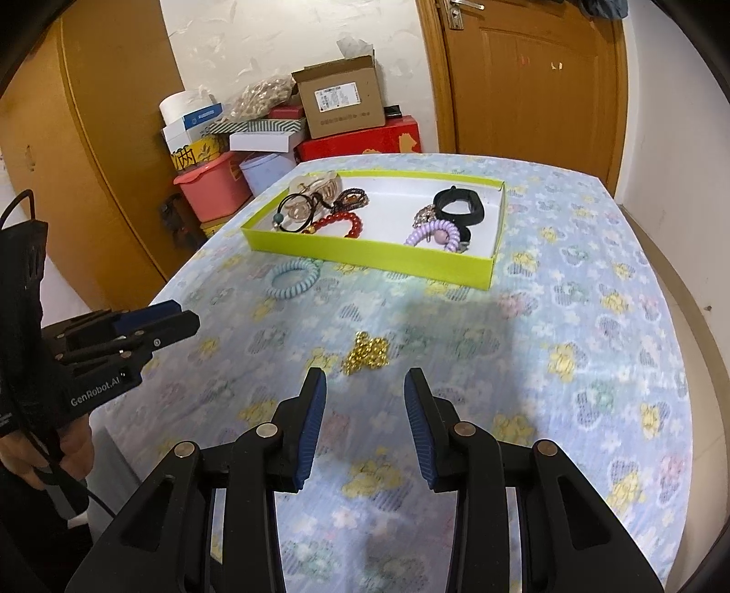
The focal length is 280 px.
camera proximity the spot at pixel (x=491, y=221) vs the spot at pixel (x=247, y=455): The spot at pixel (x=247, y=455).
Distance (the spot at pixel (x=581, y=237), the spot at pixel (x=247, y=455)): 336mm.
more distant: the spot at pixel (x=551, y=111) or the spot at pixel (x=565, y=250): The spot at pixel (x=551, y=111).
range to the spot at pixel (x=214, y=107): 748mm.
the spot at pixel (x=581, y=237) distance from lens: 231mm.
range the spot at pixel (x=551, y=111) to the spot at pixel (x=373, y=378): 1178mm.
